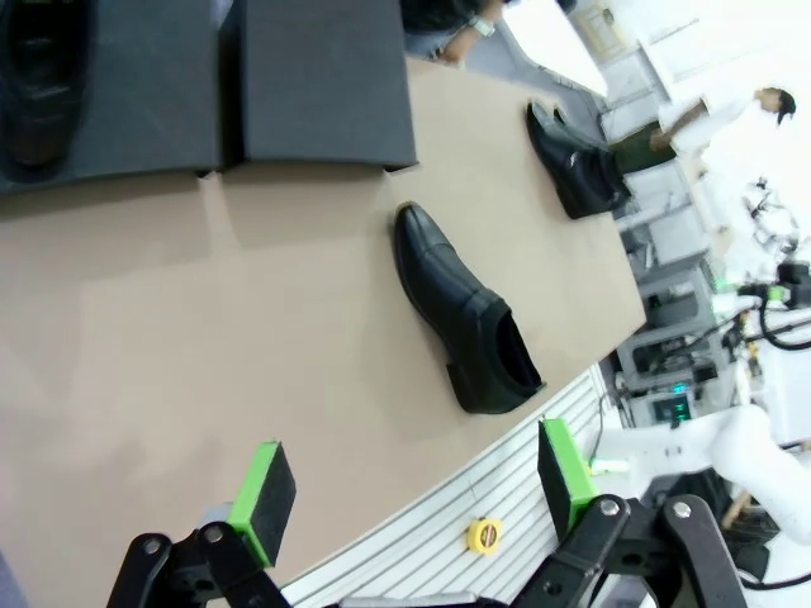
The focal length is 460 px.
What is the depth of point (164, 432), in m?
0.332
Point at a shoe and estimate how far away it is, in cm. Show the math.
Position in the image: (491, 370)
Edge pixels: (409, 202), (511, 409)
Size in the image = sqrt((511 - 409)**2 + (409 - 202)**2) = 231 px
Real size ~ 26.8 cm
Distance = focal length * real size / size in the image = 460 * 26.8 / 231 = 53.4 cm
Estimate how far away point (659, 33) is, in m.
3.083
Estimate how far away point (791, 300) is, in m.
0.645
